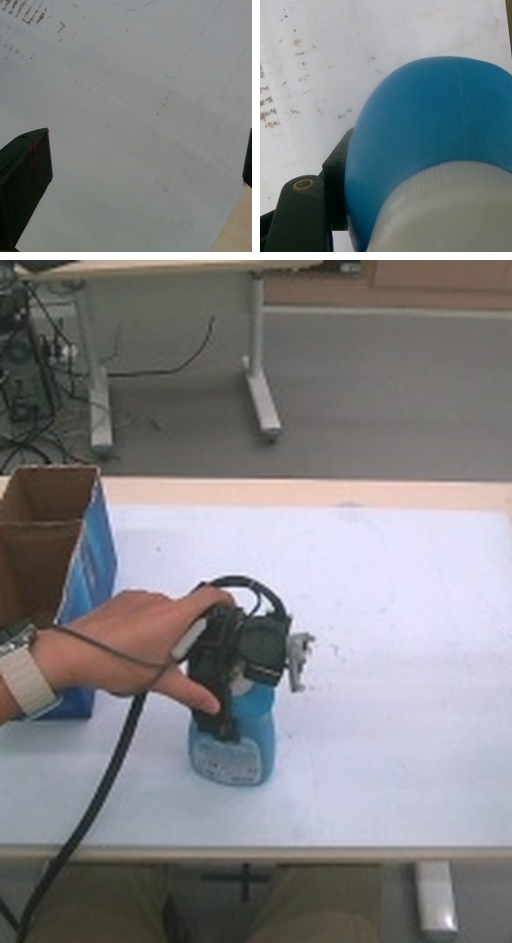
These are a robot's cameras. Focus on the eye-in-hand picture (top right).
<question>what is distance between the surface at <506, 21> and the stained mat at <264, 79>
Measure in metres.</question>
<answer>0.226 m</answer>
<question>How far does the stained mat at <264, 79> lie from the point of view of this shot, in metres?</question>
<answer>0.225 m</answer>
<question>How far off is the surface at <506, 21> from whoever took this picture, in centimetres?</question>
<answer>18.8 cm</answer>
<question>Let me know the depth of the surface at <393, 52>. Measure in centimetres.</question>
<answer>20.6 cm</answer>
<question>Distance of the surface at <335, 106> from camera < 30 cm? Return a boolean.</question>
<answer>True</answer>
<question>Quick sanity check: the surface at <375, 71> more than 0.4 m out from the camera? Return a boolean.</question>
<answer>False</answer>
